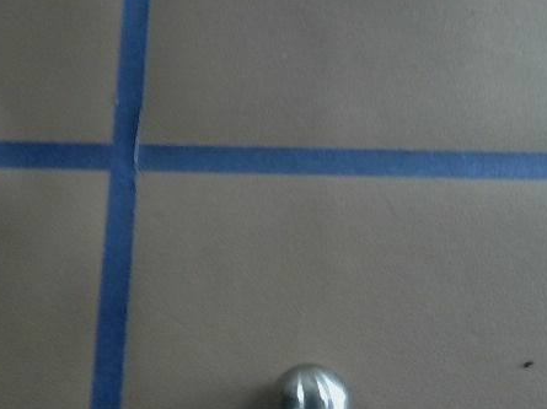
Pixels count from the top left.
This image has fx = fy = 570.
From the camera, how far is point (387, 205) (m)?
0.195 m
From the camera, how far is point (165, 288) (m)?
0.189 m
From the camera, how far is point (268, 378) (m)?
0.184 m
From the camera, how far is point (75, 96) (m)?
0.200 m
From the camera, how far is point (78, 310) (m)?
0.187 m
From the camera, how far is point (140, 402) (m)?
0.182 m
